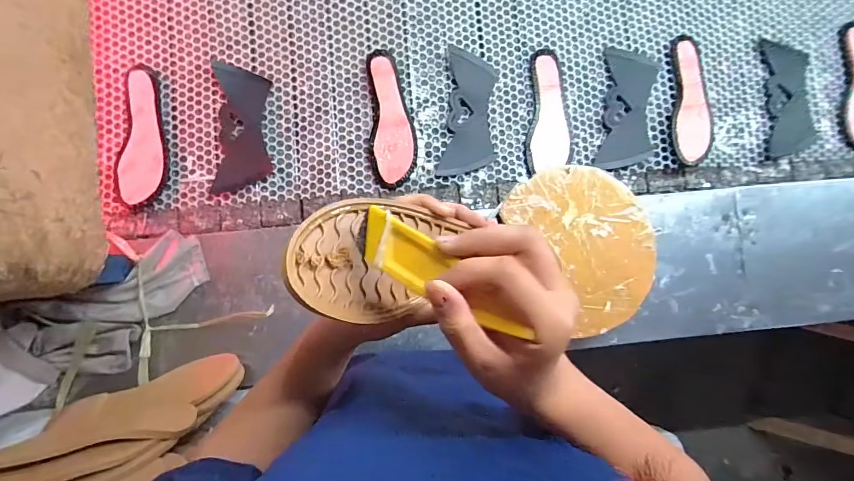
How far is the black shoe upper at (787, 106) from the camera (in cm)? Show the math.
Endpoints: (783, 44), (791, 155)
Real size: about 20.2 cm
Size in pixels = sqrt((791 - 783)^2 + (155 - 44)^2) = 111 px
Focal length: about 400 px
Distance = focal length * real size / size in pixels = 400 * 20.2 / 111 = 72.8 cm
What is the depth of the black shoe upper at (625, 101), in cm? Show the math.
Endpoints: (633, 52), (622, 167)
Real size: about 20.3 cm
Size in pixels = sqrt((633 - 622)^2 + (167 - 52)^2) = 116 px
Distance = focal length * real size / size in pixels = 400 * 20.3 / 116 = 70.0 cm
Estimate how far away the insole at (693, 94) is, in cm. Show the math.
Endpoints: (692, 40), (691, 165)
Real size: about 21.9 cm
Size in pixels = sqrt((692 - 691)^2 + (165 - 40)^2) = 125 px
Distance = focal length * real size / size in pixels = 400 * 21.9 / 125 = 70.1 cm
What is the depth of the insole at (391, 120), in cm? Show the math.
Endpoints: (385, 51), (390, 188)
Real size: about 23.0 cm
Size in pixels = sqrt((390 - 385)^2 + (188 - 51)^2) = 137 px
Distance = focal length * real size / size in pixels = 400 * 23.0 / 137 = 67.2 cm
